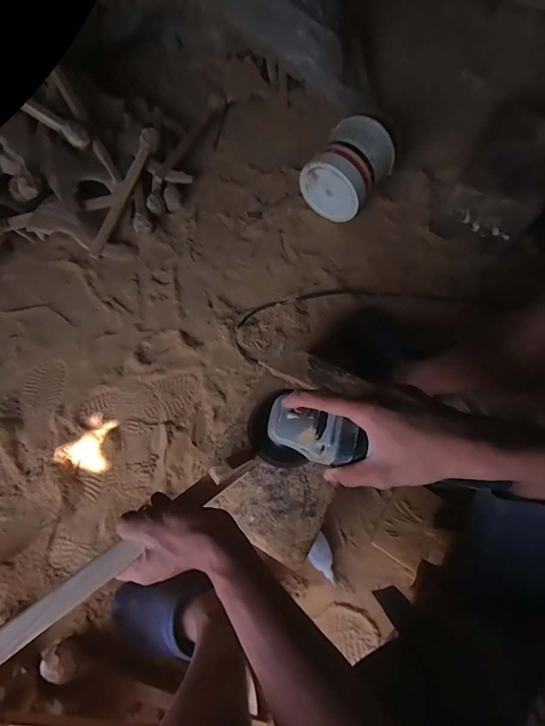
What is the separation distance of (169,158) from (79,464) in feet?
2.844

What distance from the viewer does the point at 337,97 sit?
3.313 ft

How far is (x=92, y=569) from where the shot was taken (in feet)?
1.207

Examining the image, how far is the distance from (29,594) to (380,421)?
29.35 inches

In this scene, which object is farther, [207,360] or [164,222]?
[164,222]

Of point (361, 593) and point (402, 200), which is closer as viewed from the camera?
point (361, 593)

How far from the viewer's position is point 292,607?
0.342 metres

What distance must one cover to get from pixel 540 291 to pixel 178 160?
1027 millimetres

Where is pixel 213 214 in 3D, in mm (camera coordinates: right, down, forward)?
(-166, -416, 1007)

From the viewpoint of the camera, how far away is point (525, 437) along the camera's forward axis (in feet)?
1.034

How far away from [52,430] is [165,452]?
0.838ft

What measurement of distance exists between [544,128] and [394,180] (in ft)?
1.167

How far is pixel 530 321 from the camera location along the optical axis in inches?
17.43

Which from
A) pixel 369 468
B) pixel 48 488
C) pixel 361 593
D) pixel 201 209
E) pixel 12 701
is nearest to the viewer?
pixel 369 468

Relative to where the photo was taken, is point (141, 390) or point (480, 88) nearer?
point (141, 390)

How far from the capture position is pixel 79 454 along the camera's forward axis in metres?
0.762

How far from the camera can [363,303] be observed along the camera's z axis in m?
0.913

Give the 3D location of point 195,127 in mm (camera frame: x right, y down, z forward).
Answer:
(-231, -710, 1083)

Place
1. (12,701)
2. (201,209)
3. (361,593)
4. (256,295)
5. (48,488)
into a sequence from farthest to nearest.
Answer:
(201,209) > (256,295) > (48,488) > (361,593) > (12,701)

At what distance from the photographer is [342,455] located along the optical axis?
34.3 centimetres

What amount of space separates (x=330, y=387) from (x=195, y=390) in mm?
338

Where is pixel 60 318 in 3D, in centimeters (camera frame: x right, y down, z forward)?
(-53.0, -11.1, 89.7)

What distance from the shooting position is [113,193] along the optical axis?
95.5cm
